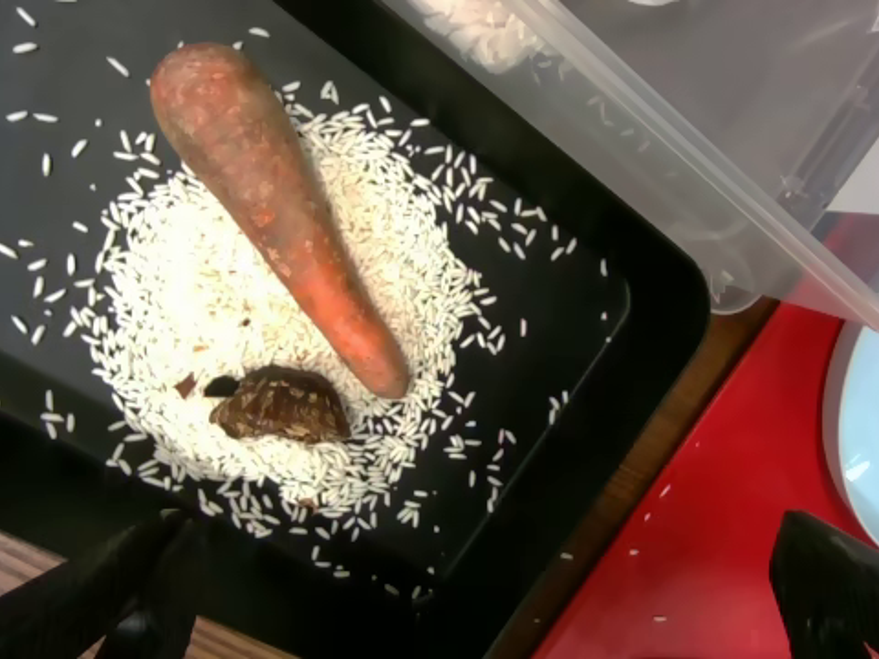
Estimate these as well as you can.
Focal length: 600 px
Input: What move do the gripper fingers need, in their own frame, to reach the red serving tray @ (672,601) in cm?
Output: right: 8.6 cm, down: 16.2 cm, forward: 12.2 cm
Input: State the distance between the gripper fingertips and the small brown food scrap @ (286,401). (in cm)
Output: 12.2 cm
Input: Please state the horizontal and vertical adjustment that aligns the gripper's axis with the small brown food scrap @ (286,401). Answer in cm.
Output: left: 6.6 cm, down: 3.5 cm
